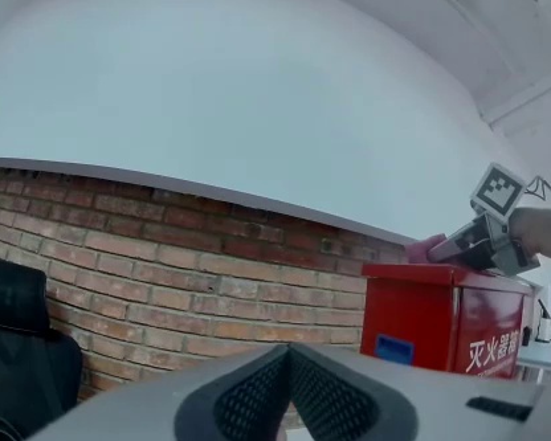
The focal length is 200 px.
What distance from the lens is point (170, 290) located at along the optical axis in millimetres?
491

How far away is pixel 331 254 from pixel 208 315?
0.423 meters

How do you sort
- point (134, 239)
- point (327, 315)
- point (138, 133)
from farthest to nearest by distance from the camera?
point (327, 315)
point (134, 239)
point (138, 133)

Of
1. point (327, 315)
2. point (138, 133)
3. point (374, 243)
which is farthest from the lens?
point (374, 243)

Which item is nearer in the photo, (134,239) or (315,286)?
(134,239)

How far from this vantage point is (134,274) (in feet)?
1.567

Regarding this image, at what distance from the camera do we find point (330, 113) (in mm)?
612

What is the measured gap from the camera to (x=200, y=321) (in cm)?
48.8

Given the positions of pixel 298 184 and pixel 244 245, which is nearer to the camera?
pixel 298 184

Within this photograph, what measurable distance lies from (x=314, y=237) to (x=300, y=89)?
1.618 feet

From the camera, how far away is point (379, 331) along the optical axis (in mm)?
278

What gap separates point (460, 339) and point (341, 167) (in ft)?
1.653

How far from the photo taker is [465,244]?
0.235 metres

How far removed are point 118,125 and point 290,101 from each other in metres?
0.484

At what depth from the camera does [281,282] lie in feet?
1.874

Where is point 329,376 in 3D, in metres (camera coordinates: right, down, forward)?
(0.022, 0.066, 0.067)

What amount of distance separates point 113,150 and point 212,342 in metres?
0.558

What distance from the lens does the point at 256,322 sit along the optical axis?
0.522 metres

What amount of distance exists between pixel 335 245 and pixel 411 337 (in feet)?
1.448

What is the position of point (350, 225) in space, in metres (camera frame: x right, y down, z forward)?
(0.225, 0.013, 0.577)

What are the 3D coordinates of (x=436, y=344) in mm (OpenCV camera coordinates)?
(199, 150, 173)

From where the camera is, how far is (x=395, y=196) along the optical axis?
600 millimetres

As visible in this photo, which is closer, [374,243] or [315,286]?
[315,286]
